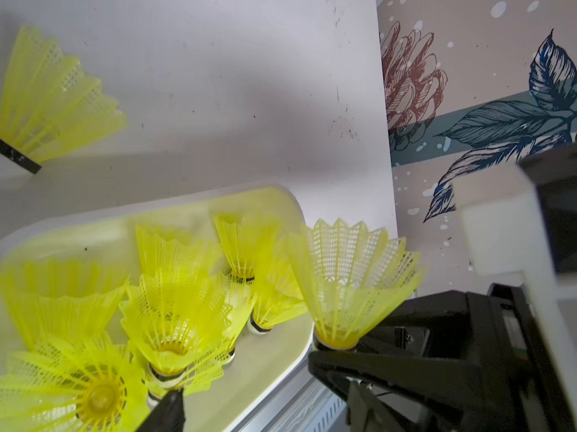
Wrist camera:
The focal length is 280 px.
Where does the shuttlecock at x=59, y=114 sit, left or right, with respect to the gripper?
I'd say left.
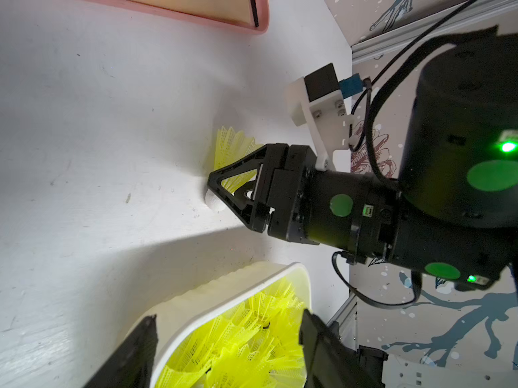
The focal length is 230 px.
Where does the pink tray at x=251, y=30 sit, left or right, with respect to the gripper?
I'd say right.
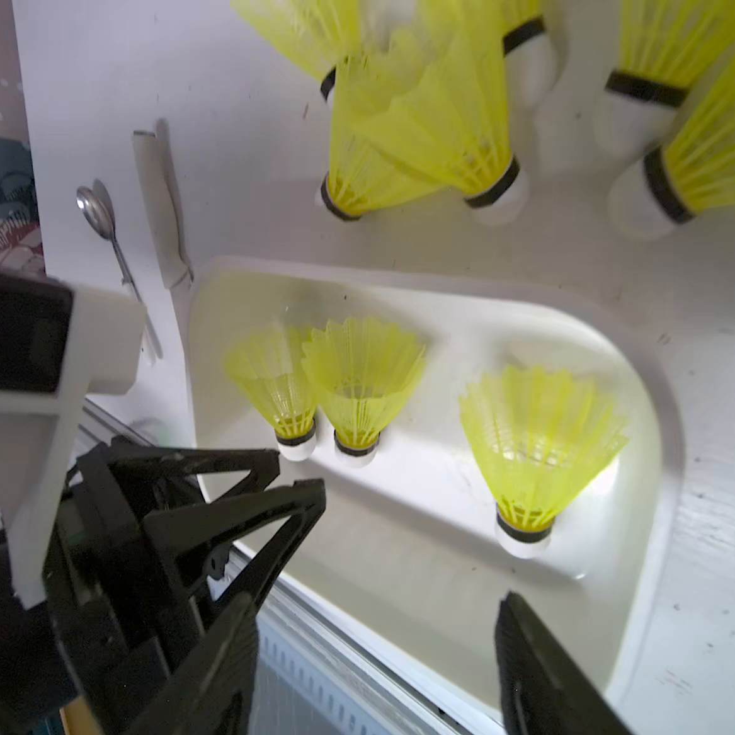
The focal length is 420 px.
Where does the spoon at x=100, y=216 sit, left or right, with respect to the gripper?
I'd say left.
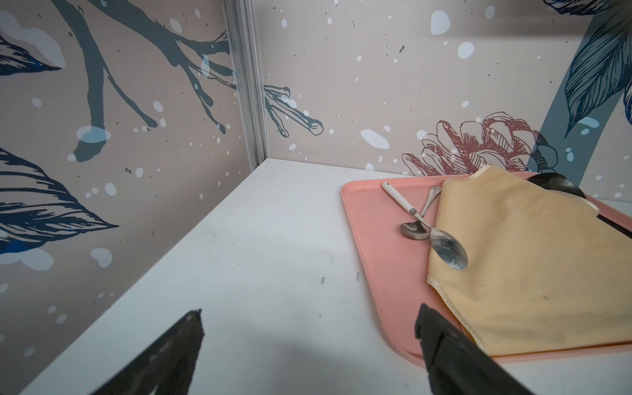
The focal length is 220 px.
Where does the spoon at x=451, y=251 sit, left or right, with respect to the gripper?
I'd say right.
